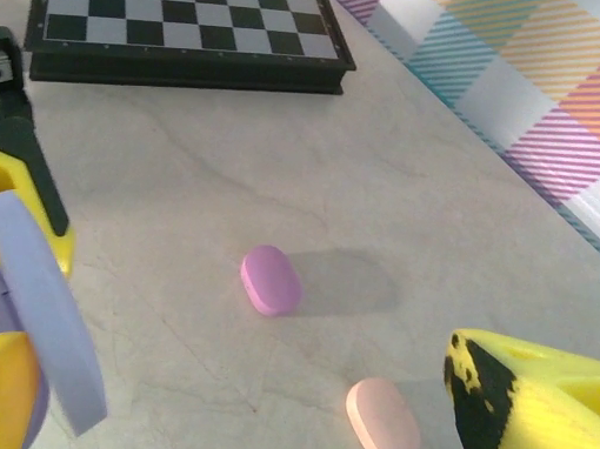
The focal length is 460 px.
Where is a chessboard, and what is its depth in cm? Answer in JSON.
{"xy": [114, 20], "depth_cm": 49.2}
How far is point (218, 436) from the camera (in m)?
0.33
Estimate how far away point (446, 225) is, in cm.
48.3
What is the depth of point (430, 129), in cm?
56.1
